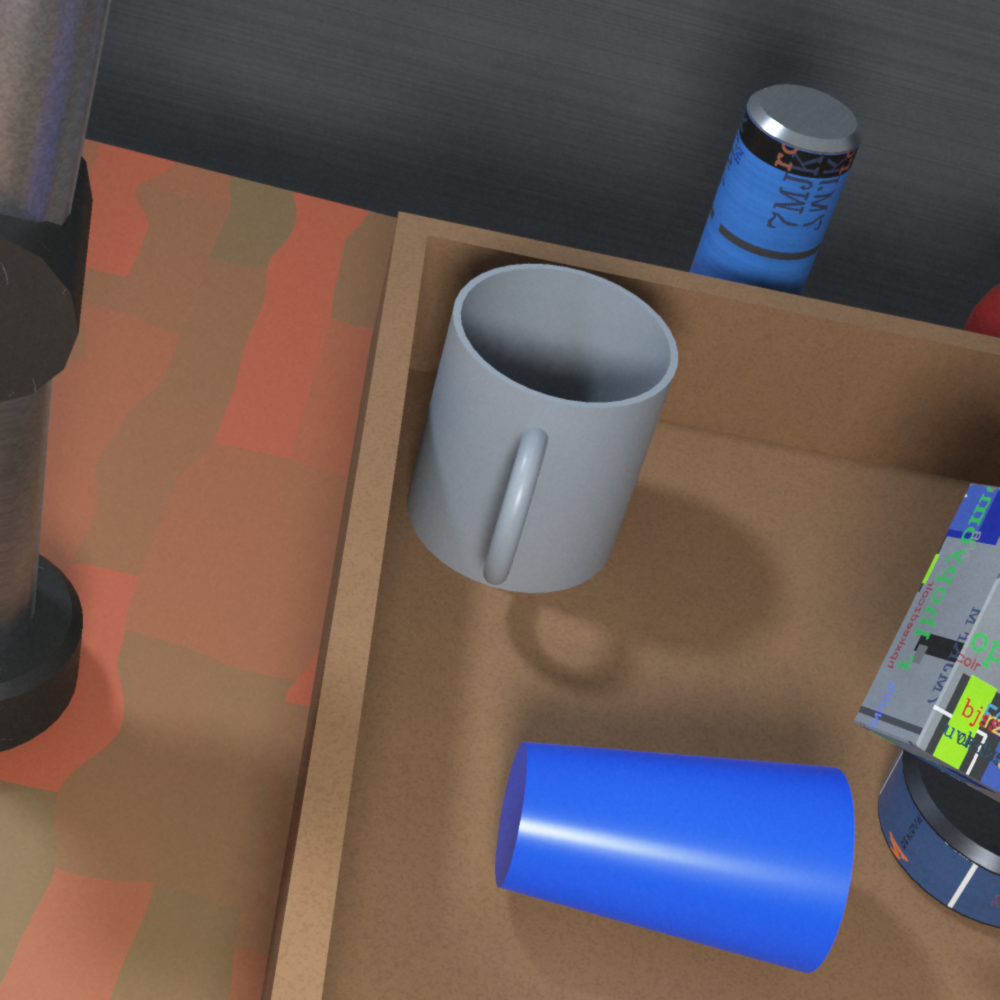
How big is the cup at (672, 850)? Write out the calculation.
Physical span ≈ 11.7 cm
Opposite edges: (499, 829), (850, 873)
Span in the image = √((850 - 499)² + (873 - 829)²) = 354 px
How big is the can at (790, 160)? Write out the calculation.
Physical span ≈ 9.1 cm
Opposite edges: (748, 284), (815, 90)
Span in the image = √((815 - 748)² + (284 - 90)²) = 205 px
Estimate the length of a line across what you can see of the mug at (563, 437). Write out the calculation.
Physical span ≈ 8.6 cm
Opposite edges: (433, 392), (641, 465)
Span in the image = √((641 - 433)² + (465 - 392)²) = 220 px
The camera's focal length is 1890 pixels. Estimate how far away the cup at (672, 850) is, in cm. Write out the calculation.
Depth = focal length × physical span / span in the image = 1890 × 11.7 / 354 = 62.5 cm
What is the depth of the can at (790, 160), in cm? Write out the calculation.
Depth = focal length × physical span / span in the image = 1890 × 9.1 / 205 = 83.9 cm
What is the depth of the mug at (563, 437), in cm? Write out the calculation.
Depth = focal length × physical span / span in the image = 1890 × 8.6 / 220 = 73.9 cm
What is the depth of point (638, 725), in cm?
71.9
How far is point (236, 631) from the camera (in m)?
0.71
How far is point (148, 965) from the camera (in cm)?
59.9
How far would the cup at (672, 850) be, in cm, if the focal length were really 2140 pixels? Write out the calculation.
Depth = focal length × physical span / span in the image = 2140 × 11.7 / 354 = 70.7 cm
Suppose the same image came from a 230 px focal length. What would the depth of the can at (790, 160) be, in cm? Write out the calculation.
Depth = focal length × physical span / span in the image = 230 × 9.1 / 205 = 10.2 cm
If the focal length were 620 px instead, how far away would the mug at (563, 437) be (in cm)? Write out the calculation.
Depth = focal length × physical span / span in the image = 620 × 8.6 / 220 = 24.2 cm
